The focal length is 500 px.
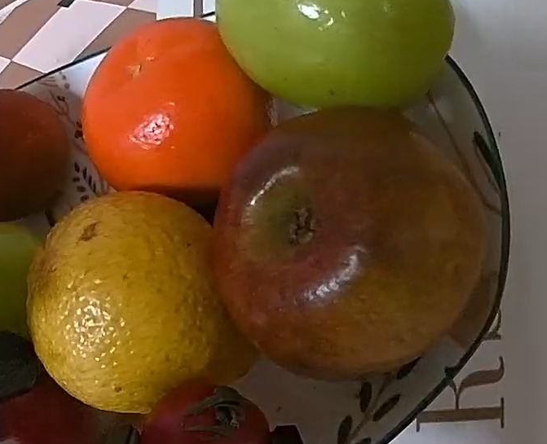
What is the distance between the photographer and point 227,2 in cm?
12.2

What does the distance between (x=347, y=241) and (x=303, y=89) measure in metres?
0.046

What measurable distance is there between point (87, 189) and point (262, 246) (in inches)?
4.96

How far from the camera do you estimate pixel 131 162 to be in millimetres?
143

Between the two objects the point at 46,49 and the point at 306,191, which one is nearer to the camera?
the point at 306,191

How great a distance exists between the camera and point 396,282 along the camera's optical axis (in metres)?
0.094

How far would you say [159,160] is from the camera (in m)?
0.141

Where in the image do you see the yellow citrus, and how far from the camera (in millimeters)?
(125,301), 112 millimeters

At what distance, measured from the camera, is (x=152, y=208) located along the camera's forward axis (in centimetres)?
12.6

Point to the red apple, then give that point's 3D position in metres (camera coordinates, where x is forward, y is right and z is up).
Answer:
[345,239], at (0.095, 0.014, -0.003)

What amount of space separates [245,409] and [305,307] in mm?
33

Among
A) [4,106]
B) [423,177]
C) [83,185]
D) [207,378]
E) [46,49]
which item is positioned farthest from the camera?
[46,49]

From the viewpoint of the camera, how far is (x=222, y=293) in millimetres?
114

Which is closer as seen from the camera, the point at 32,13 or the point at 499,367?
the point at 499,367

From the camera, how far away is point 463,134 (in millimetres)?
137

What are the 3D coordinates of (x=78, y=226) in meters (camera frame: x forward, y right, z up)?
(0.121, -0.049, 0.000)

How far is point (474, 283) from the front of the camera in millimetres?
106

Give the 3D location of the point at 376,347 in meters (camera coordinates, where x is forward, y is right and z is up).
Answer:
(0.101, 0.022, -0.025)

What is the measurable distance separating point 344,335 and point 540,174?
10.2 centimetres
